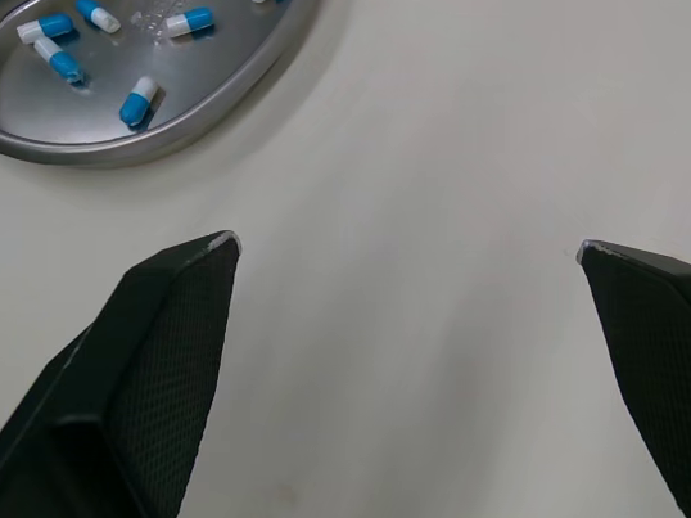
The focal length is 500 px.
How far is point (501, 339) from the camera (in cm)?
17.3
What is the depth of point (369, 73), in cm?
20.9
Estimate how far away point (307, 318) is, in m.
0.170
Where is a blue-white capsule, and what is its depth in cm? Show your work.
Position in the image: (55, 25)
Edges: (20, 36), (71, 19)
Apparent span = sqrt((71 - 20)^2 + (36 - 19)^2) = 54 px
Real span ≈ 2.0 cm
Distance from the camera = focal length * real span / apparent span = 500 * 2.0 / 54 = 18.5 cm
